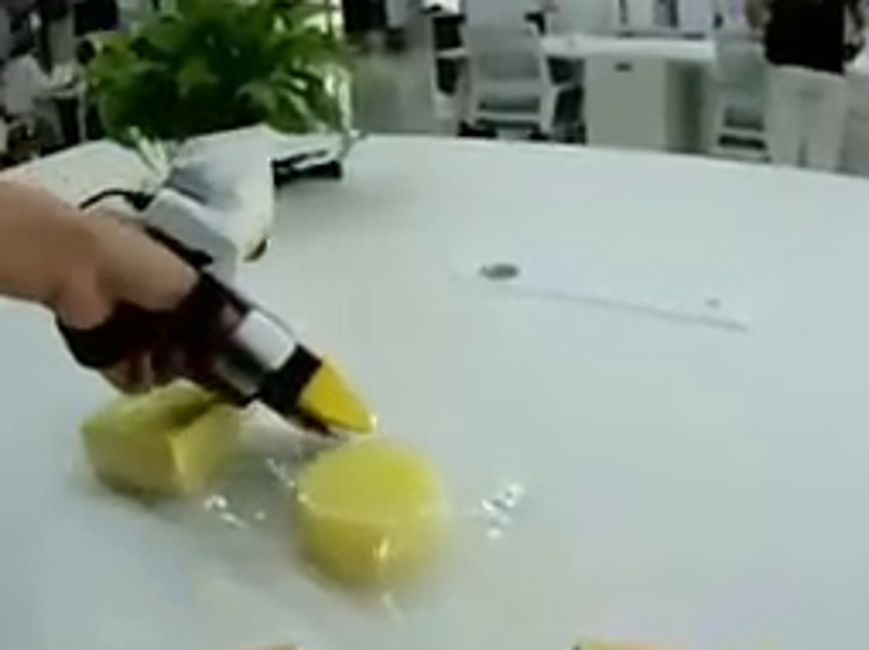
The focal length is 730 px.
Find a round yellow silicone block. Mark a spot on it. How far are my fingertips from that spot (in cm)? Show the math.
Where the fingertips would meet: at (495, 631), depth ≈ 12.8 cm
Round yellow silicone block: at (374, 494), depth ≈ 35.3 cm
Ahead = object depth - fingertip depth = 35.3 - 12.8 = 22.5 cm
Right of the fingertips ≈ -4.1 cm
Down from the fingertips ≈ 2.3 cm
Total distance = sqrt(ahead^2 + right^2 + down^2) = sqrt(22.5^2 + (-4.1)^2 + 2.3^2) = 23.0 cm
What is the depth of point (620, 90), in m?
3.133
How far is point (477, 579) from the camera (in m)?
0.346
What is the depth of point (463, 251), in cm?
77.1
